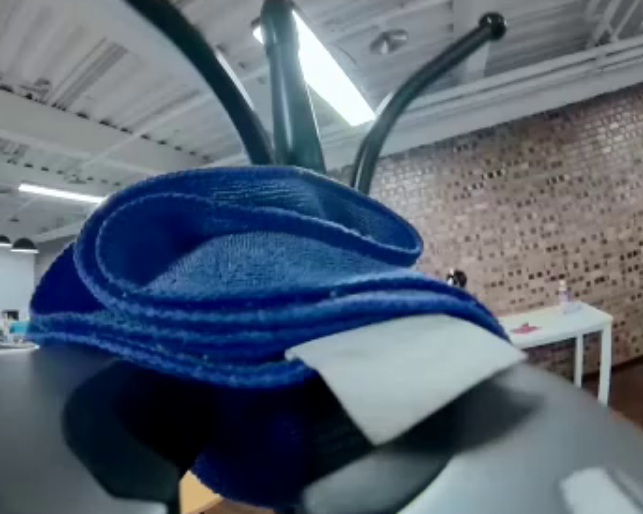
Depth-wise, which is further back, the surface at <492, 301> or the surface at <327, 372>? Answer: The surface at <492, 301>.
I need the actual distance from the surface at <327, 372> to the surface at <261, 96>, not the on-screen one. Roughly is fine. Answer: 2.1 m.
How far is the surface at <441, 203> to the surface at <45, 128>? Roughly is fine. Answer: 3.2 m.
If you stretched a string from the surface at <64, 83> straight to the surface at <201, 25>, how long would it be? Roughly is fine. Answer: 1.2 m.
